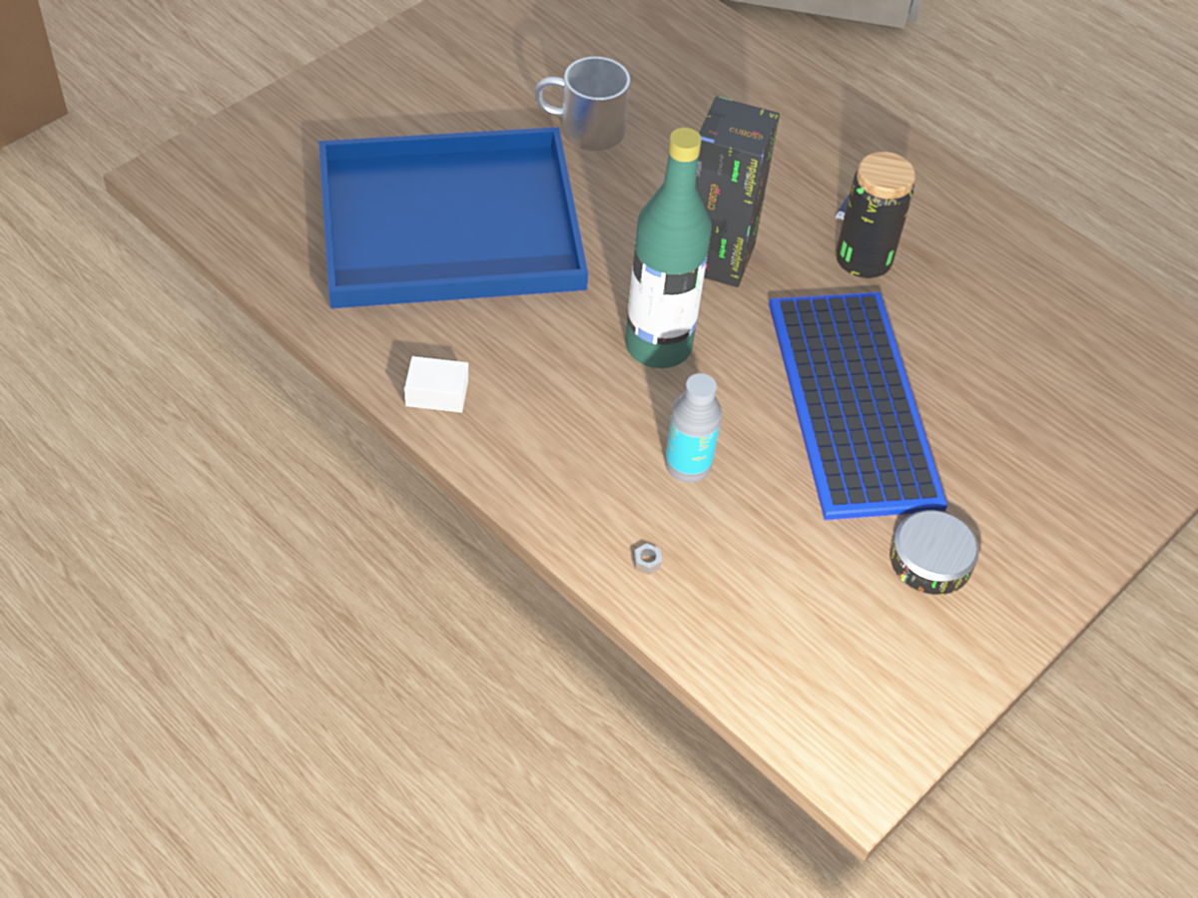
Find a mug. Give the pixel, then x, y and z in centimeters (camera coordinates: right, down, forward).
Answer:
(591,103), at (-0.9, -41.3, 192.8)

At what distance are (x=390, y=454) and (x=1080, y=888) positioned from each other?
3.832 feet

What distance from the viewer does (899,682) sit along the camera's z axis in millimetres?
1556

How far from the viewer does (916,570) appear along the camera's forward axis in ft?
5.238

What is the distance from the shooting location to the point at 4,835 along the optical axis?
2.078 m

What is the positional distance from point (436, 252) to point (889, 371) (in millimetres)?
533

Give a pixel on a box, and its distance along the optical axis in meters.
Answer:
(734, 183), 1.740 meters

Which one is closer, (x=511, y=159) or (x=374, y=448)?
(x=511, y=159)

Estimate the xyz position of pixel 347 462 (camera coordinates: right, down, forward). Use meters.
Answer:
(-0.384, 0.021, 2.470)

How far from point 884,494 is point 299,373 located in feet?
3.922

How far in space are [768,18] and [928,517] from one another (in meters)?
1.804

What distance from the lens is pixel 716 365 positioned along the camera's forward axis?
1.787 meters

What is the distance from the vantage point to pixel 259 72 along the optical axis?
300.3 centimetres

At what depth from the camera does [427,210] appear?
74.96 inches

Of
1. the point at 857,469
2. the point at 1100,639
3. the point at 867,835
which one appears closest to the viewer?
the point at 867,835

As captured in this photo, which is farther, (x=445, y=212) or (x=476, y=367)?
(x=445, y=212)

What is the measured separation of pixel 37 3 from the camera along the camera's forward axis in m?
2.707

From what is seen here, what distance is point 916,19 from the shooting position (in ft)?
10.501

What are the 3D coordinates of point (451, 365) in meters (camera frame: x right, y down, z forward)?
(-0.157, -0.089, 1.724)
